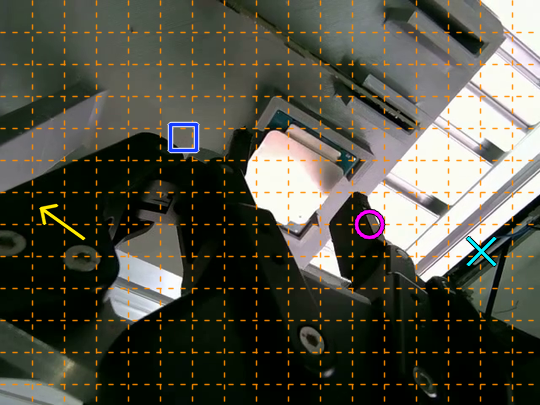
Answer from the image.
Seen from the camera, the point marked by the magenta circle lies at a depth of 13.2 centimeters.
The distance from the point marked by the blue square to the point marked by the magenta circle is 9.8 centimeters.
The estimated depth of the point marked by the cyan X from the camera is 103.1 centimeters.
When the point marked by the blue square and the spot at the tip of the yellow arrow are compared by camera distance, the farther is the point marked by the blue square.
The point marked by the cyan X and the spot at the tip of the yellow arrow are 120.5 centimeters apart.
